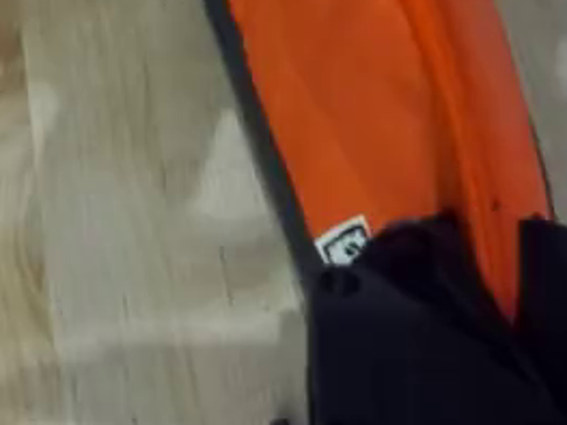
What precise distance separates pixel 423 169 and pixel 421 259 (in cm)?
4.4

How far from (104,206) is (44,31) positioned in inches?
3.07

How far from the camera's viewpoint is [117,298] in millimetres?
274

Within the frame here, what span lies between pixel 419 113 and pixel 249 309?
0.101 metres

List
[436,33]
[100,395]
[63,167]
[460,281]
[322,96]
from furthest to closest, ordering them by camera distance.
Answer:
[63,167] > [100,395] > [322,96] > [436,33] > [460,281]

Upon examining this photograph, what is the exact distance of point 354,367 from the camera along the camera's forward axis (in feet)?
0.401

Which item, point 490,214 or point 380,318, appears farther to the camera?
point 490,214

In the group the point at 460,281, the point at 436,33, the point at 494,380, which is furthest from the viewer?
the point at 436,33

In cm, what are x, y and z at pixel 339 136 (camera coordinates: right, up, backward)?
(1.6, 2.2, -22.3)

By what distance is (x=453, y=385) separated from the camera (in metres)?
0.117

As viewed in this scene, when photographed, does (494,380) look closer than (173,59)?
Yes

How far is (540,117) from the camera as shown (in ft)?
0.952

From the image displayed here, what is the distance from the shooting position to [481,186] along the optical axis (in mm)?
189

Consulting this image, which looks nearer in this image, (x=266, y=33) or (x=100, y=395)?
(x=266, y=33)

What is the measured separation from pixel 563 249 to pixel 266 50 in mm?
113

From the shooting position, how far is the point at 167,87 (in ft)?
0.977

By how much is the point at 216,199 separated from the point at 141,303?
0.045 m

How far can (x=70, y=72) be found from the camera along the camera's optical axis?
30.1cm

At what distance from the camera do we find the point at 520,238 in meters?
0.181

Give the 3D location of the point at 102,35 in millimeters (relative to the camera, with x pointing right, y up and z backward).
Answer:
(-71, 69, -306)

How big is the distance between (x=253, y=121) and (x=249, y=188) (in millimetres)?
26

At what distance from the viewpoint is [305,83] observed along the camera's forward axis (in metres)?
0.228

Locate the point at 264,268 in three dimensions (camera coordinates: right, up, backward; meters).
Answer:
(-0.007, -0.019, -0.276)
